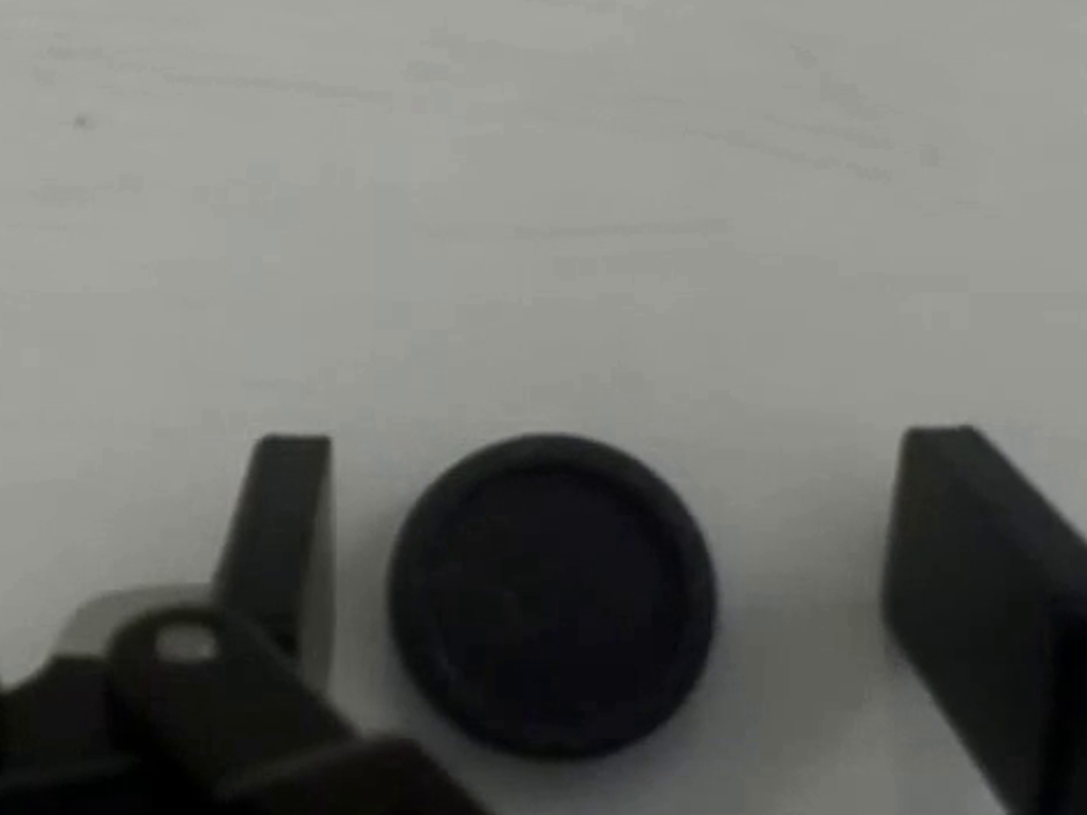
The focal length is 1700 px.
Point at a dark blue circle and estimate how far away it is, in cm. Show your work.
Position in the image: (551, 595)
Opposite edges: (386, 597), (716, 597)
Size in the image = 716 - 386 = 330 px
Physical size: about 3.1 cm
Distance = focal length * physical size / size in the image = 1700 * 3.1 / 330 = 16.0 cm
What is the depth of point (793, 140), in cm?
18.2
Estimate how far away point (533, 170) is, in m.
0.180
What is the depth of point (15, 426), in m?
0.172
